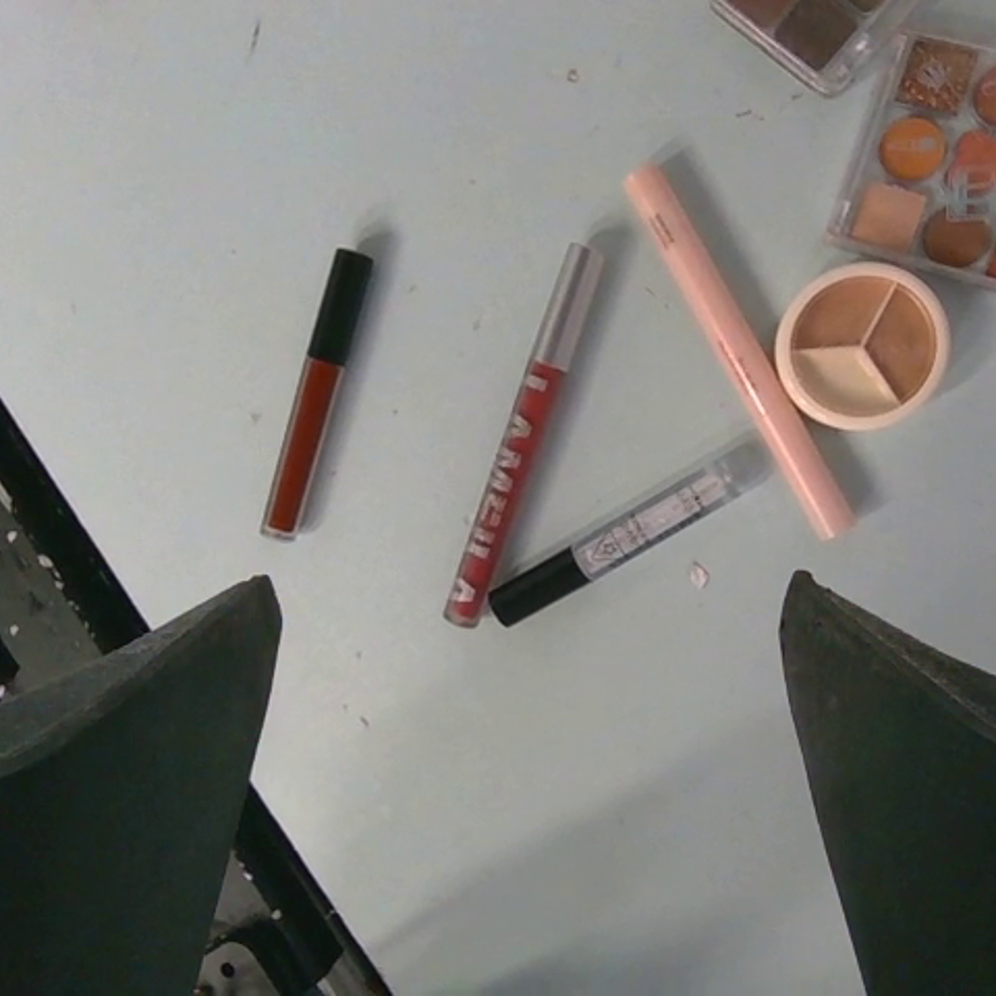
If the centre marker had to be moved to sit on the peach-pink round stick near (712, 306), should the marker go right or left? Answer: right
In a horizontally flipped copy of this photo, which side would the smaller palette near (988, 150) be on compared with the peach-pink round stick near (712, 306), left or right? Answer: left
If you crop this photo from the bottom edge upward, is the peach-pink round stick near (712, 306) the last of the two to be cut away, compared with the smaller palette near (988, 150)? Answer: no
